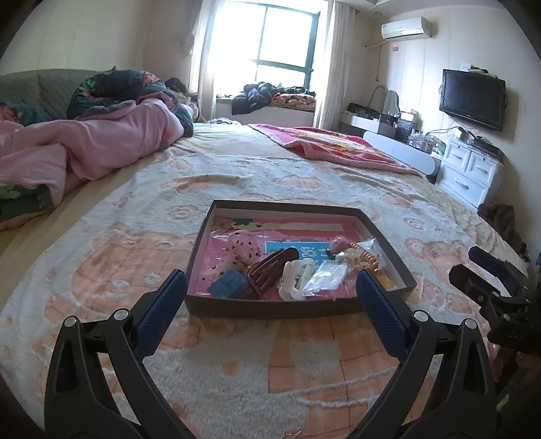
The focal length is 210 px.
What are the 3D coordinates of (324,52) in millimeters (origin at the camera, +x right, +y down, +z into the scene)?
(789, -2342, 2243)

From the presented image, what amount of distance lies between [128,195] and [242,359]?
17.36 inches

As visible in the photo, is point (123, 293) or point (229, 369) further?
point (123, 293)

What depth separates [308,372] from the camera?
6.24 inches

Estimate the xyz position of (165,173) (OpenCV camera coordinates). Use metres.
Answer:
(-0.306, -0.124, 0.553)

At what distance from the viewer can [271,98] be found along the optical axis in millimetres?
2511

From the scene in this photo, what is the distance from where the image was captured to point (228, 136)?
1130 millimetres

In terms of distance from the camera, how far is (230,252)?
264 millimetres

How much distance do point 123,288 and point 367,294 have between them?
0.903 ft

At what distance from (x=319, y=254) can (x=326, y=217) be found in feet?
0.36

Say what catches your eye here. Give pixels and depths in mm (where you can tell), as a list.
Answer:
- bed (237, 176): 584 mm
- shallow dark box (271, 307): 202 mm
- clear packet (326, 279)

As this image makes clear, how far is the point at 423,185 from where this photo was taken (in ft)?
2.62

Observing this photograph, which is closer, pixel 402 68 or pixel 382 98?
pixel 402 68

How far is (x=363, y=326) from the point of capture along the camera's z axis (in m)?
0.21

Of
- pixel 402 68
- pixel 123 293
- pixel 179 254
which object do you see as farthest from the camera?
pixel 402 68

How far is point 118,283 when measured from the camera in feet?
0.71

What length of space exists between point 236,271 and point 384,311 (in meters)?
0.18

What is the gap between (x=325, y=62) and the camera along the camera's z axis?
225.3 cm
